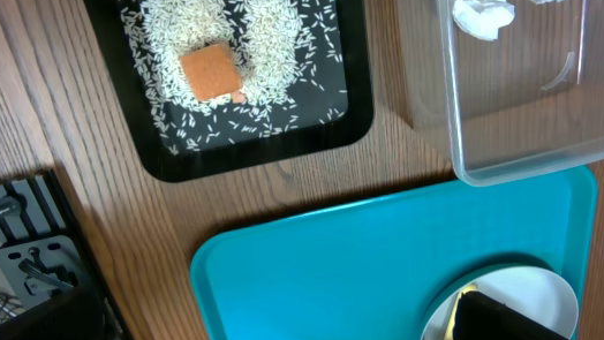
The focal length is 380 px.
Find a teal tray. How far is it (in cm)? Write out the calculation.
Position in the image: (319, 281)
Endpoints: (206, 328), (588, 247)
Span in pixels = √((588 - 206)² + (328 - 247)²) = 390 px
Real span ≈ 41.6 cm
Depth = focal length · real span / span in pixels = 380 · 41.6 / 390 = 40.5 cm
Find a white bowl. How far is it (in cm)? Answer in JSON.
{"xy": [529, 288], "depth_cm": 41.4}
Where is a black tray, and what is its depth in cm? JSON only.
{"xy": [183, 166], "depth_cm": 32.5}
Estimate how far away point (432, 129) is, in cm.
31.7
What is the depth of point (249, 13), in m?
0.291
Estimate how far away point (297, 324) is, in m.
0.410
